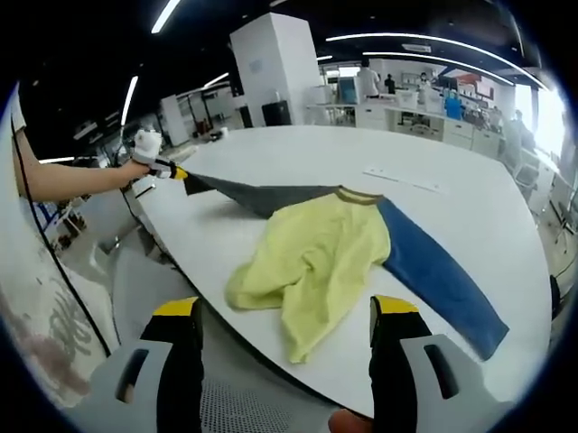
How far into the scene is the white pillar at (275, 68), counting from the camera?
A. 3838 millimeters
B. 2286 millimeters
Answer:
B
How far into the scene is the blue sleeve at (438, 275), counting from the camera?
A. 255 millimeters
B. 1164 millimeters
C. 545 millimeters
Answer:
A
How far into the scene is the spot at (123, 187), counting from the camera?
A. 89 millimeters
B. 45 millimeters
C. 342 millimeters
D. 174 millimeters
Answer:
C
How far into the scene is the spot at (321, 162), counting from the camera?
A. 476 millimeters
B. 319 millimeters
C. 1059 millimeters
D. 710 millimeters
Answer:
D
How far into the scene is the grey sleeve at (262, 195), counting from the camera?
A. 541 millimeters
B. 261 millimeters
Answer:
A
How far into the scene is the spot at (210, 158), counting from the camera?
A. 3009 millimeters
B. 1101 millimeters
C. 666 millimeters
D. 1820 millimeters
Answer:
B
